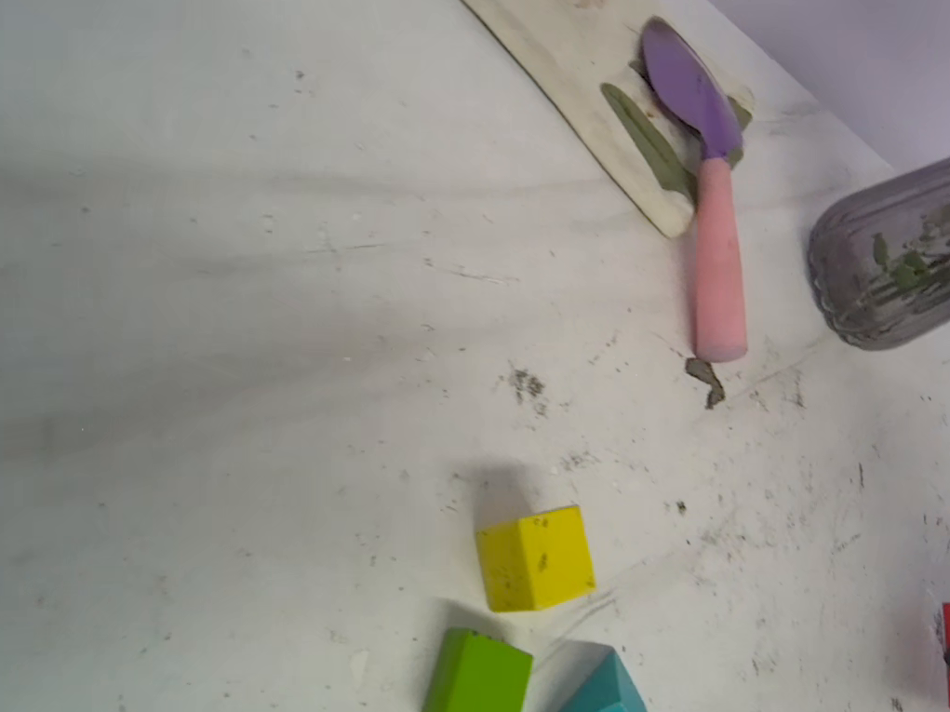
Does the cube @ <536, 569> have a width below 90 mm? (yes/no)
Yes
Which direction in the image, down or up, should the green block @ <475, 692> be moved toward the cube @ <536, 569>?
Up
